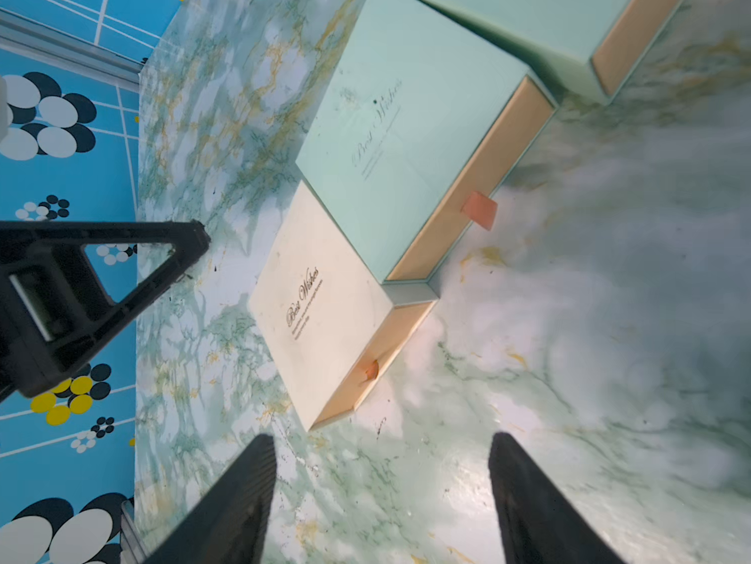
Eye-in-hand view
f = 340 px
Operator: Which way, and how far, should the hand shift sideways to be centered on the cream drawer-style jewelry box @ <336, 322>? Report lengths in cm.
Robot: Left by 1.9 centimetres.
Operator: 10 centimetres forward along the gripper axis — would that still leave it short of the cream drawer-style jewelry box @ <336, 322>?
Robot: No.
